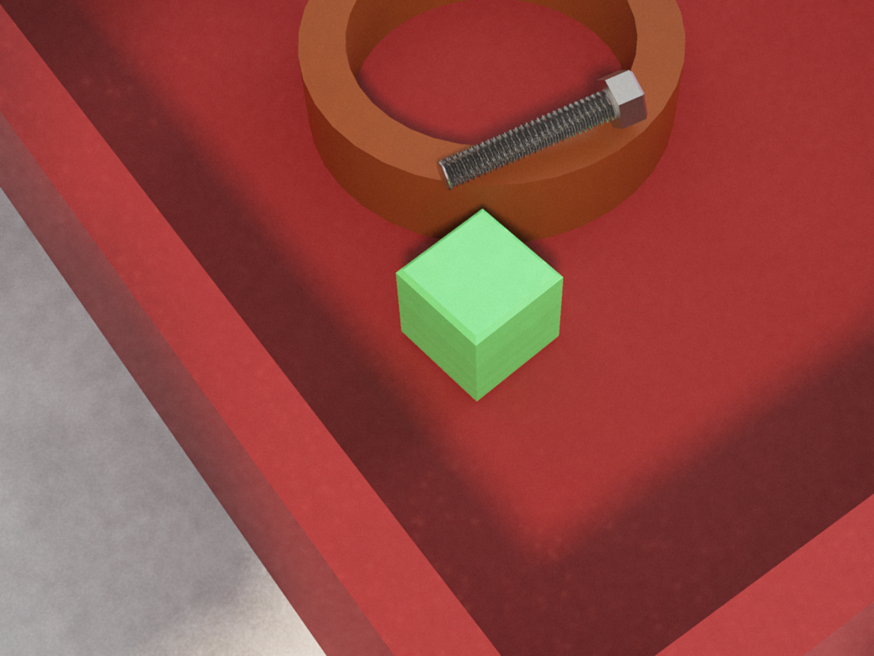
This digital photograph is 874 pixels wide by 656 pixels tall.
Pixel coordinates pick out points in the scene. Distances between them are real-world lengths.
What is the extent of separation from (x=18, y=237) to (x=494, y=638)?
166mm

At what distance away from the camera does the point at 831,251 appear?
354 mm

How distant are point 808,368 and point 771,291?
0.91 inches

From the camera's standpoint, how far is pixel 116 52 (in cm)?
39.9

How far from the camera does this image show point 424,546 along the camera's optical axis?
0.31 metres

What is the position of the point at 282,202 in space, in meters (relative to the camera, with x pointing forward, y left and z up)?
(0.368, 0.040, 0.033)

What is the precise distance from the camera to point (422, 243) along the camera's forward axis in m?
0.36

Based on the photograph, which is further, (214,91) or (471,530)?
(214,91)

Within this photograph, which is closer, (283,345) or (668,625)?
(668,625)

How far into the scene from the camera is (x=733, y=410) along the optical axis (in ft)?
1.08

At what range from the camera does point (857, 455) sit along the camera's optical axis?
0.32 meters

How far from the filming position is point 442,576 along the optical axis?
0.31 metres

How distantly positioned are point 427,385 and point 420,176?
0.166ft

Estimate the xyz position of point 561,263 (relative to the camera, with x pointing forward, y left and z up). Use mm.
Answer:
(354, -31, 16)

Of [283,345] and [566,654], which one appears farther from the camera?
[283,345]

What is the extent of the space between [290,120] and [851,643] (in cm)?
21.0

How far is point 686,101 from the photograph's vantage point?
1.254 feet
